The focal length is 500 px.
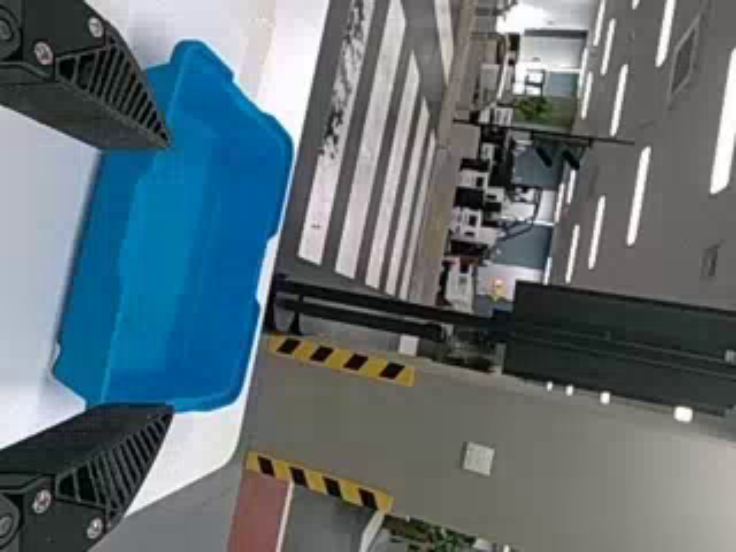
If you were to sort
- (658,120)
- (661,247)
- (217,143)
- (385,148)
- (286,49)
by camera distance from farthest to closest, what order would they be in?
(658,120), (661,247), (385,148), (286,49), (217,143)

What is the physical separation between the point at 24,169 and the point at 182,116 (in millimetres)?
189

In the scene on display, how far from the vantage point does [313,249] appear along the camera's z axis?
3.122 m

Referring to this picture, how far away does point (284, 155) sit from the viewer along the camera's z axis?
0.596 meters

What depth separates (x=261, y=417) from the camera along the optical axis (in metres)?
2.648

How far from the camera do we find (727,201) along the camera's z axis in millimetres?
4076

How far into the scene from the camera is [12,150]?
344 mm

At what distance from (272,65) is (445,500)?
225.6cm

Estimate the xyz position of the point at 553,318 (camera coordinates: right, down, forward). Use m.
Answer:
(0.626, 0.144, 1.718)

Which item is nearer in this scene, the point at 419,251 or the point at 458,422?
the point at 458,422

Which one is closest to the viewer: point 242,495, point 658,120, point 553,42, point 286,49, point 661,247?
point 286,49

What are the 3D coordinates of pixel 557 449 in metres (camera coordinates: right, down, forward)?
(0.868, 0.798, 2.322)

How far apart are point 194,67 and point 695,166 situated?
5610 mm

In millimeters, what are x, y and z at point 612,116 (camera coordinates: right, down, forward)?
(3738, -2451, 7739)

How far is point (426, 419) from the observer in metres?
2.464

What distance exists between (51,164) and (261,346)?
2305mm

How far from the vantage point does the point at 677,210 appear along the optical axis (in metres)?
5.114

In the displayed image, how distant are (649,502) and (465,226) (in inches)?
278.59

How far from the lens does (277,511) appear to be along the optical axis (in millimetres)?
2982

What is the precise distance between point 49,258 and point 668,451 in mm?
2536

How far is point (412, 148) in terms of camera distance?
5.366m

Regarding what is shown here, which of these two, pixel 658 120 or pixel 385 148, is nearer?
pixel 385 148

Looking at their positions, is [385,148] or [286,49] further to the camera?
[385,148]
